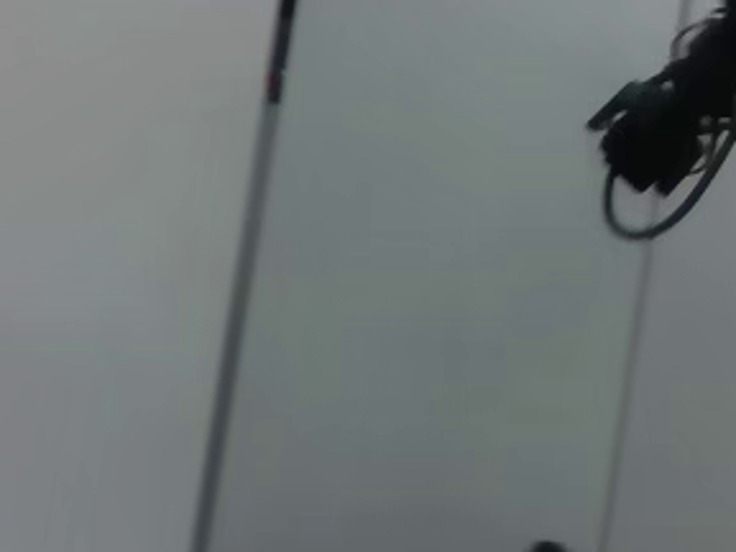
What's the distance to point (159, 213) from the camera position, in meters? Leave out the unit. 0.924
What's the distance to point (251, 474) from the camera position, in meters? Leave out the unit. 1.450
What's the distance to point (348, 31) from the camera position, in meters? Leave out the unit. 1.514
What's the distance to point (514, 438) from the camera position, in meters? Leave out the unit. 1.496
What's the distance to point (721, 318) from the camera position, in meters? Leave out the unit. 1.552
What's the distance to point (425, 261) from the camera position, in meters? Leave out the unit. 1.501
